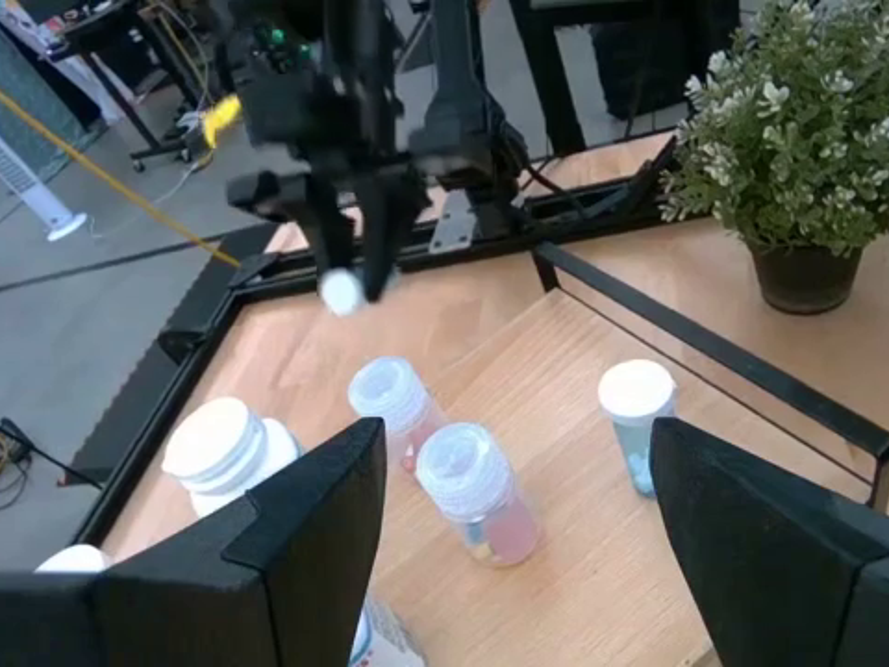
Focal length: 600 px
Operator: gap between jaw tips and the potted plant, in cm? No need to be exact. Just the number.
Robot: 33
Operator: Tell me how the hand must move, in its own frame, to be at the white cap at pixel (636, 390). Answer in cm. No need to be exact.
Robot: 5 to the right, then 4 down, then 10 forward
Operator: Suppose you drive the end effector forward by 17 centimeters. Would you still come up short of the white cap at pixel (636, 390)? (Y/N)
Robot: N
